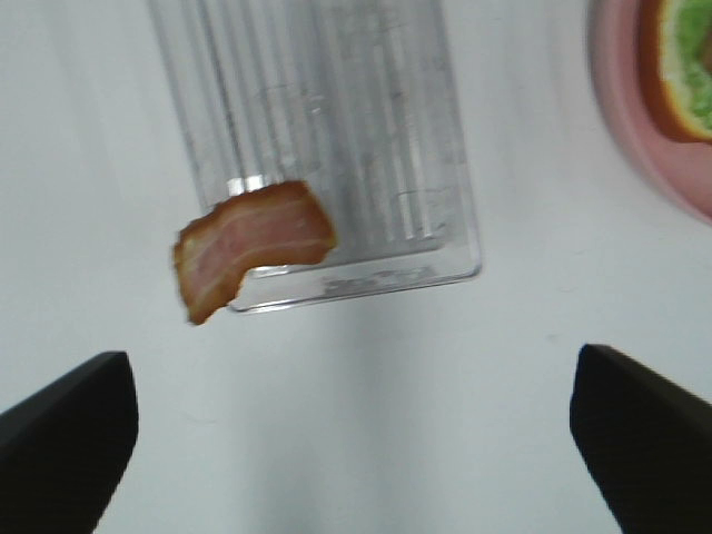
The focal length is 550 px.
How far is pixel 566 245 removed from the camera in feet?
1.065

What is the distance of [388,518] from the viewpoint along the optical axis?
345mm

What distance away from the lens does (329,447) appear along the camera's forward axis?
0.335 metres

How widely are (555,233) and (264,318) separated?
0.583ft

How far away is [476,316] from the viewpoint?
1.077ft

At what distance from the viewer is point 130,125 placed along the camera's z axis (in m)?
0.298

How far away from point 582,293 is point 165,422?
0.850 feet

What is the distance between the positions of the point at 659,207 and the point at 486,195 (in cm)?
10.2

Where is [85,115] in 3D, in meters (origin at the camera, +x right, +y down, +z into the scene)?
(-0.143, -0.068, 0.295)

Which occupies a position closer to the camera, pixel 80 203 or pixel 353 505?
pixel 80 203

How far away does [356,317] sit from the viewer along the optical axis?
324 mm

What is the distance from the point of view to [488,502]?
0.348 meters

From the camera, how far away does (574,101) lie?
0.311 meters

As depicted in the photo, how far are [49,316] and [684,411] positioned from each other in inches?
12.45

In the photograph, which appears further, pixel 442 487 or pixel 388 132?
pixel 442 487

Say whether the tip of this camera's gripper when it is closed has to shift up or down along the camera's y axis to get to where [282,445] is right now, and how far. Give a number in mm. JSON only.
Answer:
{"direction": "down", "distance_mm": 91}

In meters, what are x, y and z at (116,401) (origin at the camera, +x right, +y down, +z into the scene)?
(-0.047, 0.032, 0.110)

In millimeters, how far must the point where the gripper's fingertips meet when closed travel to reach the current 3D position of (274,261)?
196

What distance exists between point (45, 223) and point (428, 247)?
0.701ft

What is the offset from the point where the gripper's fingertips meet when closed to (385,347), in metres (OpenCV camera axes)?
(0.019, 0.031, 0.207)

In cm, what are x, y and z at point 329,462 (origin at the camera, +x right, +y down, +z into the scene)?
(-1.5, 13.4, 33.7)

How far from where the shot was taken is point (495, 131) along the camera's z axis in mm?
311

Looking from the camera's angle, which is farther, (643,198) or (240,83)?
(643,198)

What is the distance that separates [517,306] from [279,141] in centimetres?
17.0

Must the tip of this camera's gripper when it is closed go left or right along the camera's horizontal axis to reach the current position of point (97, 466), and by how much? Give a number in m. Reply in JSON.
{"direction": "left", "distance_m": 0.048}
